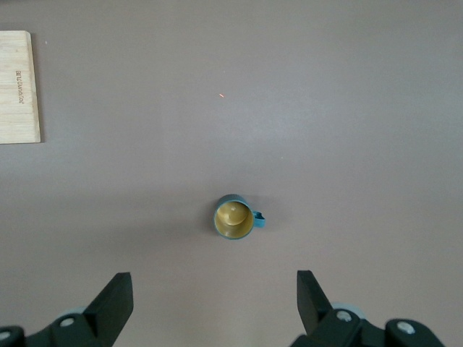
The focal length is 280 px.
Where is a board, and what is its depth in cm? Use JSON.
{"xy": [19, 128], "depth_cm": 61.1}
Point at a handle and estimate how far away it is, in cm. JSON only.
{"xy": [259, 220], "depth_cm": 57.0}
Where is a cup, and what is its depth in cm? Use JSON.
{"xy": [235, 220], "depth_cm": 64.7}
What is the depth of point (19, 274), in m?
0.656
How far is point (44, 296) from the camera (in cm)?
66.2
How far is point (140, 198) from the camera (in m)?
0.644
